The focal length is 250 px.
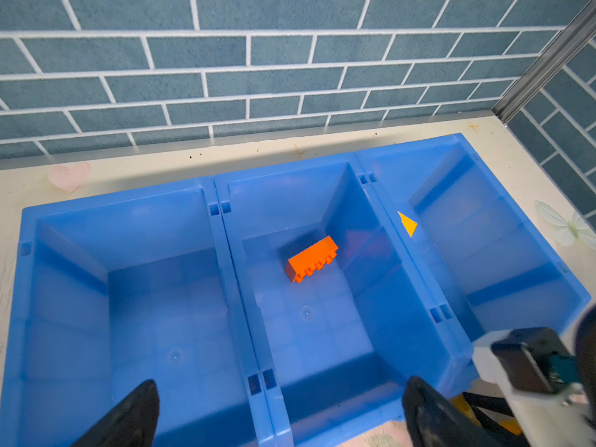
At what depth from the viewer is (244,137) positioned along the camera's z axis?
0.43 metres

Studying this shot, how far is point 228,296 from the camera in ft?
0.60

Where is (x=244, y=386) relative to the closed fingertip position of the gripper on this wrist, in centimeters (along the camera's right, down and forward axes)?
(-2.9, 4.5, 6.7)

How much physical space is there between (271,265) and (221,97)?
0.25 m

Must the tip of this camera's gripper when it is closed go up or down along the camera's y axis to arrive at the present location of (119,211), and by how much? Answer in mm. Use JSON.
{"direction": "up", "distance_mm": 66}

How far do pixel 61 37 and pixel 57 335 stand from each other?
287mm

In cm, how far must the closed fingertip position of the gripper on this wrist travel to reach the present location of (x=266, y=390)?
8.3

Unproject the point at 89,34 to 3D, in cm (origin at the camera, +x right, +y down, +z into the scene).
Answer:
(-22.6, -19.1, 26.8)

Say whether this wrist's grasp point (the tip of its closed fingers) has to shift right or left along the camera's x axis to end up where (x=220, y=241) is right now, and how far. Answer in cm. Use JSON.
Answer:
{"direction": "left", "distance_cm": 5.9}

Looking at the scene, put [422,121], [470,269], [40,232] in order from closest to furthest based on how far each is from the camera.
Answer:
[40,232], [470,269], [422,121]

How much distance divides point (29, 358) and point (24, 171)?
30.3cm

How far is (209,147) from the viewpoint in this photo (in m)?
0.40

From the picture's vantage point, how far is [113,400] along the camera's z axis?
0.732 ft

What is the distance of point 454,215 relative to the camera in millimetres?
333

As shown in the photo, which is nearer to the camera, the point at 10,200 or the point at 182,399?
the point at 182,399

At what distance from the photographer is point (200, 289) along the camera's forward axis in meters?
0.29

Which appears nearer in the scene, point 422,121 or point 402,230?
point 402,230

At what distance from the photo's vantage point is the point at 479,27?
43.6 centimetres

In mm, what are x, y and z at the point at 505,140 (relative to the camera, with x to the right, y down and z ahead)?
(410, -153, 540)

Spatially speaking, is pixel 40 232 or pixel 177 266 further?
pixel 177 266

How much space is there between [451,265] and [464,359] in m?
0.17

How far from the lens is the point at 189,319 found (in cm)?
26.9

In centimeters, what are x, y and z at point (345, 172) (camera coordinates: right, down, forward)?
(5.0, -5.1, 28.0)

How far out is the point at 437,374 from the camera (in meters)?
0.20

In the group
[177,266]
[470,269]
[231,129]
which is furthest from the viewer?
[231,129]

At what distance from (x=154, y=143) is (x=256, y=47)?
8.41 inches

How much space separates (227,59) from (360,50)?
0.654ft
